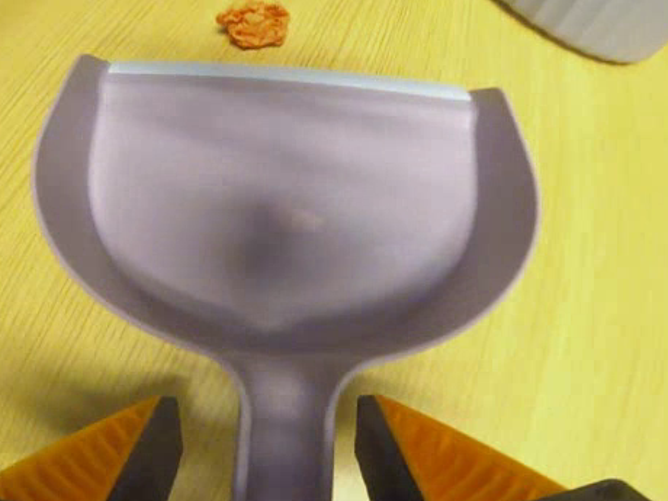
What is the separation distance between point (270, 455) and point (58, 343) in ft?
0.38

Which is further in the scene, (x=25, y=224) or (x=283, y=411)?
(x=25, y=224)

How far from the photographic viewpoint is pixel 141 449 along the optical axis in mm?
111

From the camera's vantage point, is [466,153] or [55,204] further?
[466,153]

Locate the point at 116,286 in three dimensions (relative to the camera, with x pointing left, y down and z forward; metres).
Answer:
(0.081, 0.017, 0.161)

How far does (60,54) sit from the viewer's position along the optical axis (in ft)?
0.75

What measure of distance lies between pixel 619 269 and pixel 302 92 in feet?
0.69

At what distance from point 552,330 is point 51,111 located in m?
0.27

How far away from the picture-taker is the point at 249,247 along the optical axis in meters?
0.20

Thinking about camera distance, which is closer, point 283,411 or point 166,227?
point 283,411

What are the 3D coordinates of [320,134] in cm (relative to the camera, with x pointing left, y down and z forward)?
(0.6, -6.4, 22.0)

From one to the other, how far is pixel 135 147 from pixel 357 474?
0.653ft

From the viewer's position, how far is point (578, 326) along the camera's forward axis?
220 millimetres

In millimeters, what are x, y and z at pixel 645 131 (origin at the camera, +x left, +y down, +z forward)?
(-238, -92, 281)

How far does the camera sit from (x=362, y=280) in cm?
20.5

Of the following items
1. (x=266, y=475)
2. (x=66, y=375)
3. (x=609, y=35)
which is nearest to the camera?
(x=266, y=475)

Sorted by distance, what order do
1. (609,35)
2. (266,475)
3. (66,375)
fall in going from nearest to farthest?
1. (266,475)
2. (66,375)
3. (609,35)

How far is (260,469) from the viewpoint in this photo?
0.12m

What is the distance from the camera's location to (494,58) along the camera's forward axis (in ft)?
0.92

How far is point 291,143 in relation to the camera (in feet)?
0.71

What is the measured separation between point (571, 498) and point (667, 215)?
26.1cm

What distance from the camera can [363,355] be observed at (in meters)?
0.16

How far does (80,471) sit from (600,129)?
0.34m
